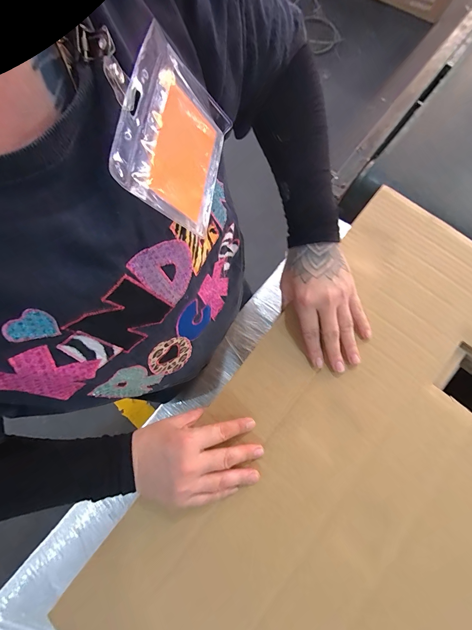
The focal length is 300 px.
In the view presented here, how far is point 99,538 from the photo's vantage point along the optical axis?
1.925 ft

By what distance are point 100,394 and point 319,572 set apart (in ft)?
1.028

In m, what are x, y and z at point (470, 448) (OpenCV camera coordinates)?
(0.283, 0.161, 0.360)

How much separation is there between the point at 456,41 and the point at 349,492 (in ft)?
4.031

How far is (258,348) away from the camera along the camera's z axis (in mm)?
392

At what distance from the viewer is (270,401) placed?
1.236ft

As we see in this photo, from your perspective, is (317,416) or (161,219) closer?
(161,219)

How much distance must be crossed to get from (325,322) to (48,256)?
0.283 metres

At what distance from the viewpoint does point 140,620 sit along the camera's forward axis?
1.097 feet

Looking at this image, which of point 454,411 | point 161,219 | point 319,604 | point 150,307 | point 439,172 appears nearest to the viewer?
point 161,219

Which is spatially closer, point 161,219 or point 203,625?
point 161,219

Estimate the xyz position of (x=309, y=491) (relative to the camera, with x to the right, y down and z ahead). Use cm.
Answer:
(8.7, 20.9, 35.3)

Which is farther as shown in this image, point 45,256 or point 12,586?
point 12,586

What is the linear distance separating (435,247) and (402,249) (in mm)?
43

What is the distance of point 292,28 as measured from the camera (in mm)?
297

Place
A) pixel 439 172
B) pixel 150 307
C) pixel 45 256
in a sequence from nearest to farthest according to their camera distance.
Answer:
pixel 45 256 < pixel 150 307 < pixel 439 172

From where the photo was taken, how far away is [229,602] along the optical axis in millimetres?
336

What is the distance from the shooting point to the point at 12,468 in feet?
1.039

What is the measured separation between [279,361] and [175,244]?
220mm

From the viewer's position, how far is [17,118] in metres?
0.155

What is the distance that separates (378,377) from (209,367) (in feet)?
1.245

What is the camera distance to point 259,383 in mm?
384

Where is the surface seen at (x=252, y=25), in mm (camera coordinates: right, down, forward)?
(14, -248, 256)
